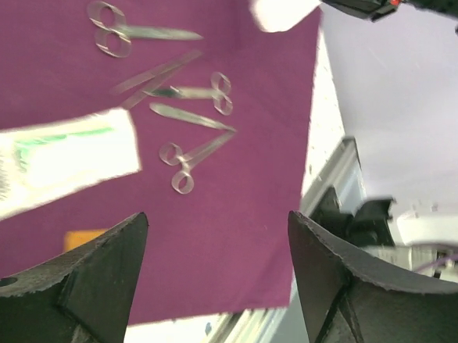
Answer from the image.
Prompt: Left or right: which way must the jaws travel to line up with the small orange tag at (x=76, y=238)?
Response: left

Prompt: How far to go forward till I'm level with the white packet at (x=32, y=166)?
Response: approx. 7.4 centimetres

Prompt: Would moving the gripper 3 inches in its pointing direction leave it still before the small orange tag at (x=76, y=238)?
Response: no

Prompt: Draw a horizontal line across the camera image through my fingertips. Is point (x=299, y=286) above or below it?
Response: below

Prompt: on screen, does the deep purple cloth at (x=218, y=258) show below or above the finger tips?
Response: below

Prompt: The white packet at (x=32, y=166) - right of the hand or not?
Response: no

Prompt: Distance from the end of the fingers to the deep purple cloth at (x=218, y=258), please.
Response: approx. 26.5 centimetres

